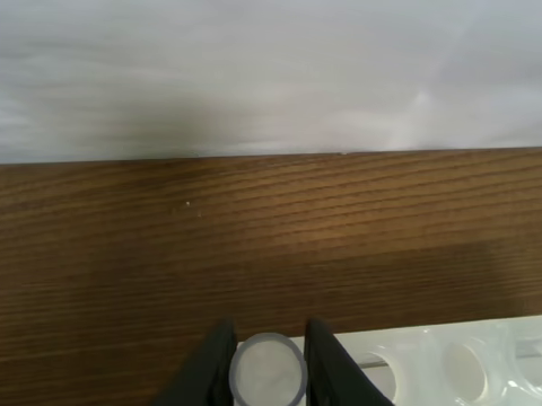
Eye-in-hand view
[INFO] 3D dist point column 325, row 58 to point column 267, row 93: 40 mm
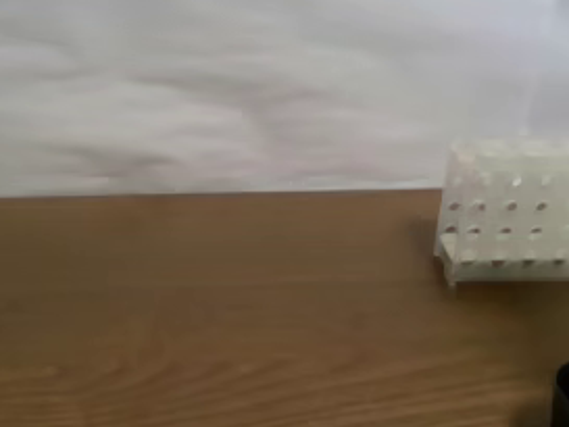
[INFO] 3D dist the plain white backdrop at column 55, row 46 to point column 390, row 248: 327 mm
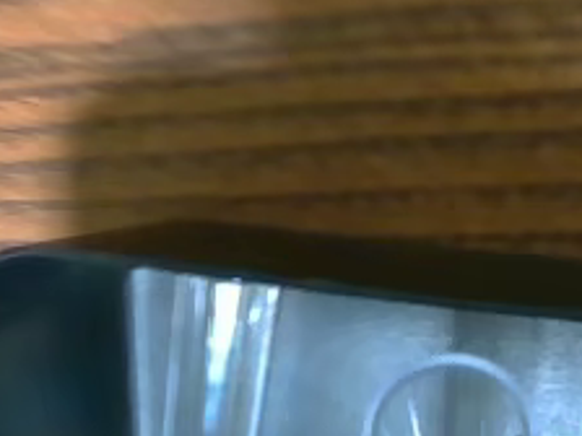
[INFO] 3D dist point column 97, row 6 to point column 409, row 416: 94 mm
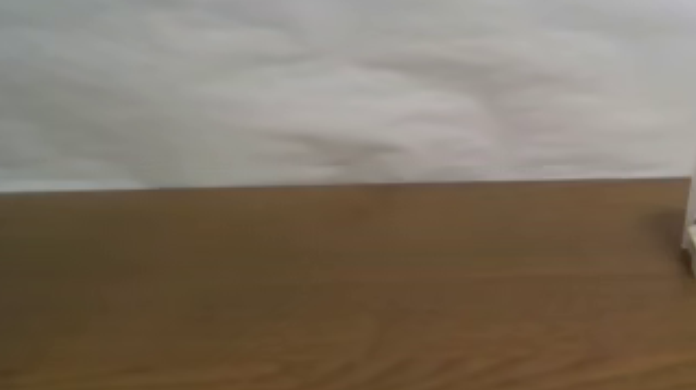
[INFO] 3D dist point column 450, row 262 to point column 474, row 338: 93 mm
